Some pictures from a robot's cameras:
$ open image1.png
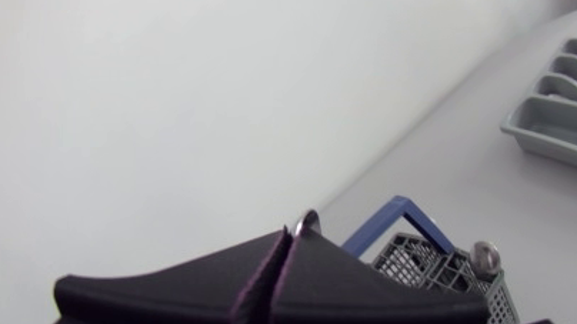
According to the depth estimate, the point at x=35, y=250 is 25.4 inches from the camera.
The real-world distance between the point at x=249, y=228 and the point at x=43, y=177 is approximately 20.3 inches.
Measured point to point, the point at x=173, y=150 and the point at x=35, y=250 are 20.1 inches apart.
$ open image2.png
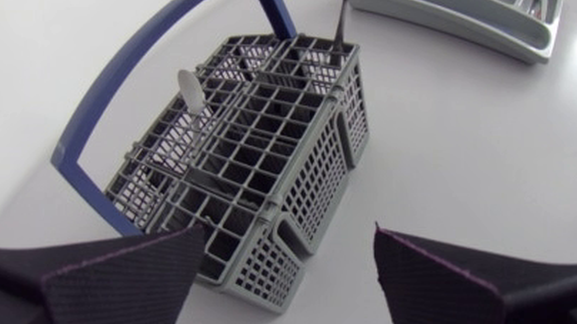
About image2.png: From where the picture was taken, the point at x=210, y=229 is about 7.5 inches away.
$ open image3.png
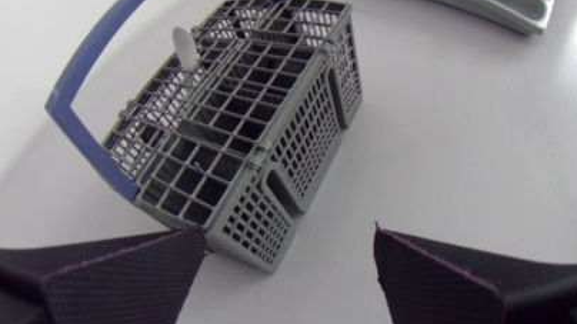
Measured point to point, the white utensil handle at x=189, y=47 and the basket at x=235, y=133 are 4.0 inches apart.
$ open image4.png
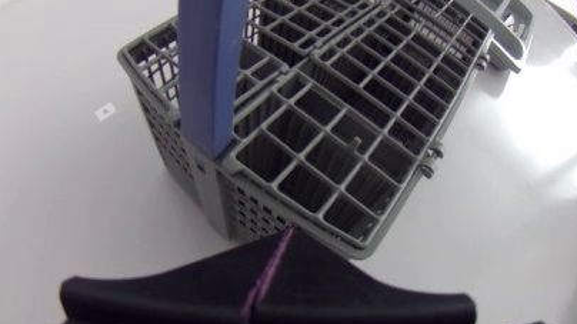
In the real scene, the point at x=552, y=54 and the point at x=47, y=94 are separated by 31.2 inches, point to point.
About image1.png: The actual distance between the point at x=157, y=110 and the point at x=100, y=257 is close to 15.9 inches.
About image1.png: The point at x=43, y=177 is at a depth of 23.8 inches.
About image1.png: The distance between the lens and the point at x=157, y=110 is 24.5 inches.
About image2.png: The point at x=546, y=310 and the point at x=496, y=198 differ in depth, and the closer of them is the point at x=546, y=310.
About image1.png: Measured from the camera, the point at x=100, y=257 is 27.0 inches away.
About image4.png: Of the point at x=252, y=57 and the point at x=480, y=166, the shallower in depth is the point at x=252, y=57.
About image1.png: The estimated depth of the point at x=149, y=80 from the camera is 23.7 inches.
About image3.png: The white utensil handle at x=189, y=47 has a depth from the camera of 9.8 inches.
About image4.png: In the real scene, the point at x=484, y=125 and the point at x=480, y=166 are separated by 2.3 inches, point to point.
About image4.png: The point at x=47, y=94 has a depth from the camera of 10.3 inches.
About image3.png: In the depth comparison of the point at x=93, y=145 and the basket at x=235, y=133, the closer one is the point at x=93, y=145.
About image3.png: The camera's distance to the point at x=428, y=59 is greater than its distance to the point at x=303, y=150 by 3.8 inches.
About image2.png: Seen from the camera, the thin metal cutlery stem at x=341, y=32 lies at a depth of 9.8 inches.
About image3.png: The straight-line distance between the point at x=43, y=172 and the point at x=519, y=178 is 27.3 inches.
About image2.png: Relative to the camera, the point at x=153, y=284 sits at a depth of 2.9 inches.
